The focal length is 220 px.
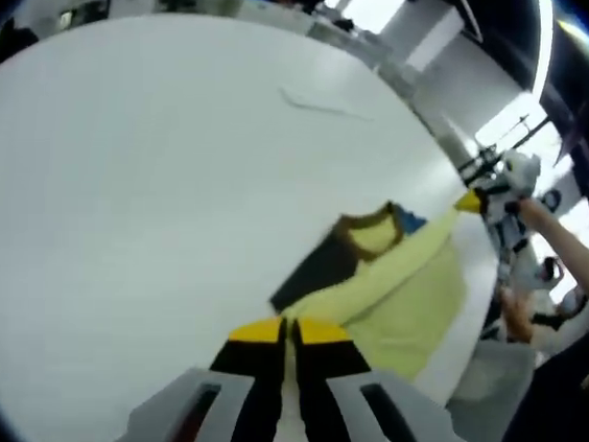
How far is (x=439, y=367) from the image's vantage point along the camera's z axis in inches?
8.94

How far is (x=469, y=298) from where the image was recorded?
34.7 centimetres

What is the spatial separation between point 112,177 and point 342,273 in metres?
0.245

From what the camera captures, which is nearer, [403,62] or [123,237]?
[123,237]

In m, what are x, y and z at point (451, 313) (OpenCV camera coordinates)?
(0.268, 0.154, 0.282)

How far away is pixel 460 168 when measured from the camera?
58.04 inches

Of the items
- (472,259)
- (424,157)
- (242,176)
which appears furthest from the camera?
(424,157)

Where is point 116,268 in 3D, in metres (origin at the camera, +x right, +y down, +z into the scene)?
(-0.137, 0.036, 0.128)

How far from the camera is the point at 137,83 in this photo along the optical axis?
21.6 cm

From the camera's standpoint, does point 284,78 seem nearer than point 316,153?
No

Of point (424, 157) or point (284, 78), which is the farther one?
point (424, 157)

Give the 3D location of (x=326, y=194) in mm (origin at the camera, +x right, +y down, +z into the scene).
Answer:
(39, -32, 269)

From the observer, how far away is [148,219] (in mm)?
159

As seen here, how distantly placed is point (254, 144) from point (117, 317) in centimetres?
23.1

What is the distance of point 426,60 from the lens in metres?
2.813

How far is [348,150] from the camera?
1.134ft

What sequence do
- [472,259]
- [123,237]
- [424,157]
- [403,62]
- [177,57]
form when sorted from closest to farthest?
[123,237] < [177,57] < [472,259] < [424,157] < [403,62]

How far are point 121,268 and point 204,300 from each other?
7.2cm

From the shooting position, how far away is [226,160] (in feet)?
0.737

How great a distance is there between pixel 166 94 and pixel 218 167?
0.152 meters

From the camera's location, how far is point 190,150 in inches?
8.23

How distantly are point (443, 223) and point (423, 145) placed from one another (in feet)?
1.331

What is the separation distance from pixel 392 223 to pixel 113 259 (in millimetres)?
330
